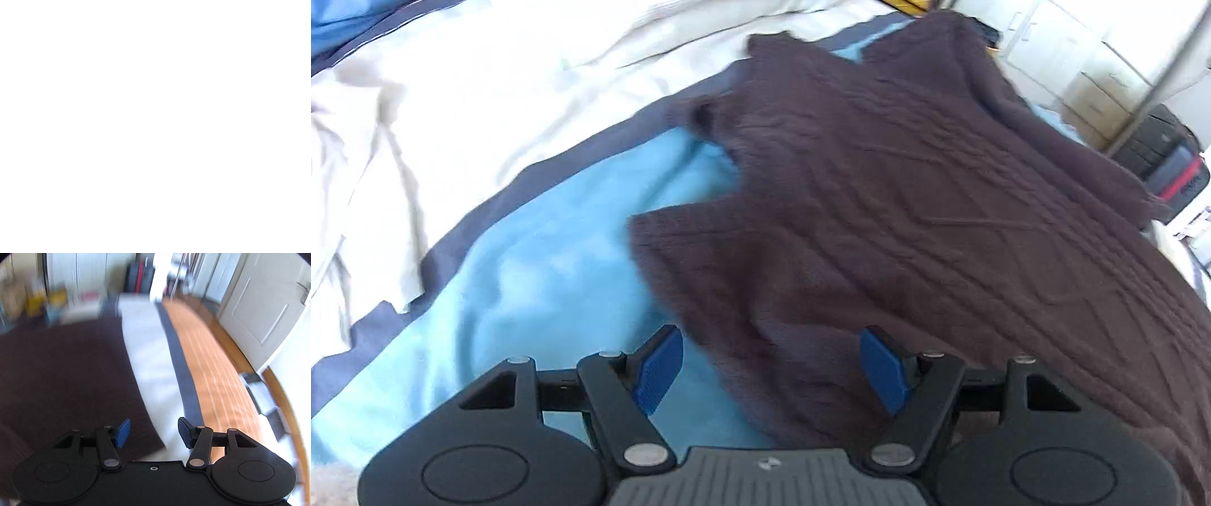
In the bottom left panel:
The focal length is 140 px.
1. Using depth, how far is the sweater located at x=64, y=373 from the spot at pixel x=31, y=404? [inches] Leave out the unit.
3.3
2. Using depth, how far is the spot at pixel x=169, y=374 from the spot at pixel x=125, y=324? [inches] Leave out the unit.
7.1
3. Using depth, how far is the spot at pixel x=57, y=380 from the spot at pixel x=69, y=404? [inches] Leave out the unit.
2.2
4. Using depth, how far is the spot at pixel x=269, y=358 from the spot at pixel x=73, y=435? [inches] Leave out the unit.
68.6
